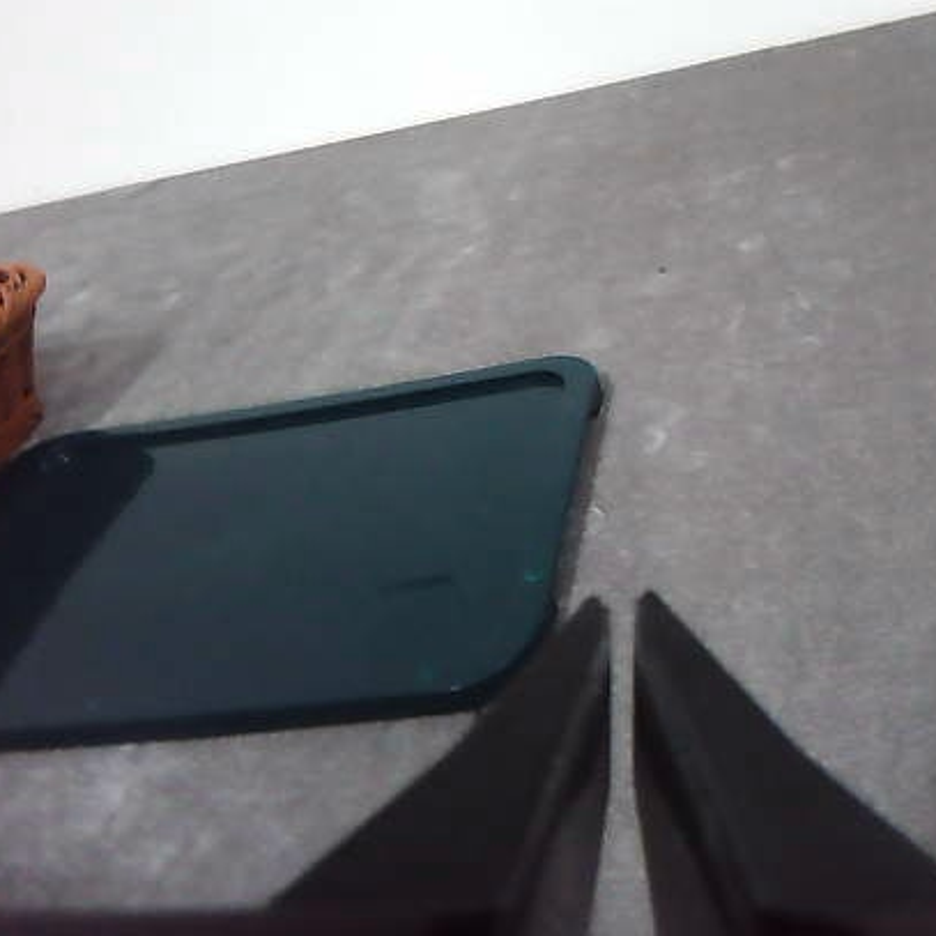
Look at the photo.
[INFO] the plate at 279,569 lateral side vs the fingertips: Left.
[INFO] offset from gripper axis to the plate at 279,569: 113 millimetres left, 111 millimetres down.
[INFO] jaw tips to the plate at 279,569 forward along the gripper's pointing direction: 195 millimetres.
